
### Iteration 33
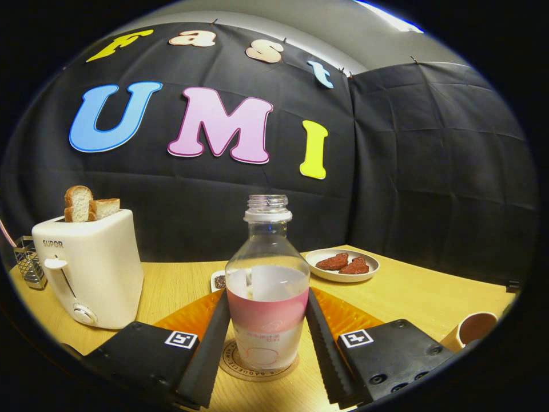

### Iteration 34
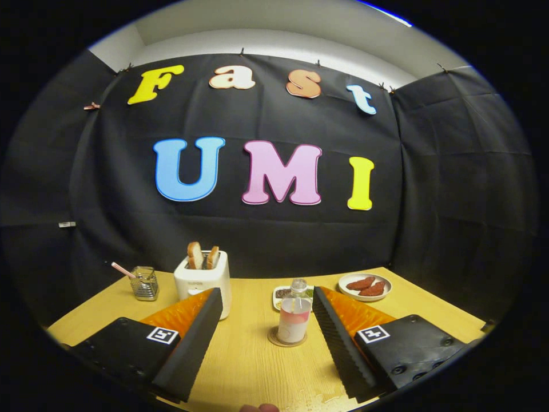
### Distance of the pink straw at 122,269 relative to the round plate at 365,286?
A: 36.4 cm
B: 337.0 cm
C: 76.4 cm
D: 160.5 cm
C

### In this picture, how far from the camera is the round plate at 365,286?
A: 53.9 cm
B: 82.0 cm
A

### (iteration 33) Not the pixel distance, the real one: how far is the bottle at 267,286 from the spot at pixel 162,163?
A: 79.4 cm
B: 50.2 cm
B

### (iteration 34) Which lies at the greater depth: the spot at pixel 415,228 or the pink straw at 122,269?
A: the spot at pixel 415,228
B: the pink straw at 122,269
A

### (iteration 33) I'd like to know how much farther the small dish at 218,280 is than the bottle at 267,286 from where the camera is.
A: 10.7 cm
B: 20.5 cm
B

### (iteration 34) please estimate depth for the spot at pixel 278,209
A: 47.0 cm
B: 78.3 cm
B

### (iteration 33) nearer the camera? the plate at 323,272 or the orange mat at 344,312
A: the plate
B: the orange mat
B

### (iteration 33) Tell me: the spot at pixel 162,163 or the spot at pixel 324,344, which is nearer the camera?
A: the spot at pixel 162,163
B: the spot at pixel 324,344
B

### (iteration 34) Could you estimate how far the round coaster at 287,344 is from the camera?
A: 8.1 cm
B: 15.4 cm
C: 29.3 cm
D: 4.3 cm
C

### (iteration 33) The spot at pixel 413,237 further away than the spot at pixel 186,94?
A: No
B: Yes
B

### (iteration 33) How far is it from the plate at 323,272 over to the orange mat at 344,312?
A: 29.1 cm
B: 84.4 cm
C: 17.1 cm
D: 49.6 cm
A

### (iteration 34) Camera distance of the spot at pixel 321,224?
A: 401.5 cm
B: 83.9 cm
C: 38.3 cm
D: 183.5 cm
B

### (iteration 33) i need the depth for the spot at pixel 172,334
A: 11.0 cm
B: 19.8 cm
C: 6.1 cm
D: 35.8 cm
C

